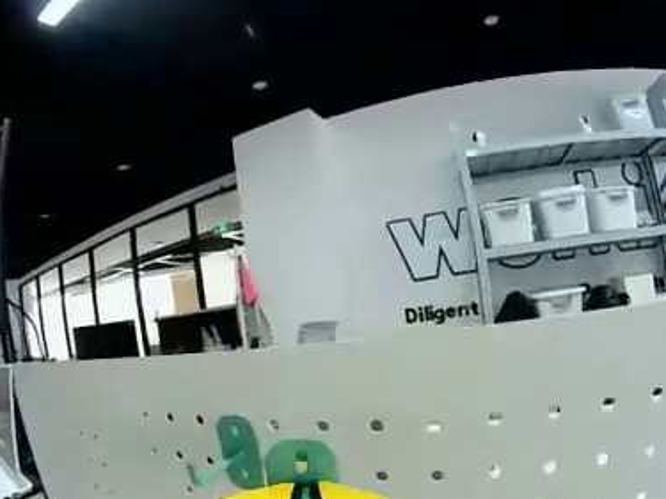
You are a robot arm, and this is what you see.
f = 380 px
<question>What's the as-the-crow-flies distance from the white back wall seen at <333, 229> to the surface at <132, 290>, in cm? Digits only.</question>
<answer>288.5</answer>
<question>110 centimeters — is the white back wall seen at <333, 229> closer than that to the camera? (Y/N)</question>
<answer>N</answer>
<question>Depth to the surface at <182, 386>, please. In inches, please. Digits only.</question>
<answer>7.5</answer>
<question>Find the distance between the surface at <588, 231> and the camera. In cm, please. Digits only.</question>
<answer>168.8</answer>
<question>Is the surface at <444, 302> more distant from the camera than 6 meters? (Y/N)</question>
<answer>N</answer>
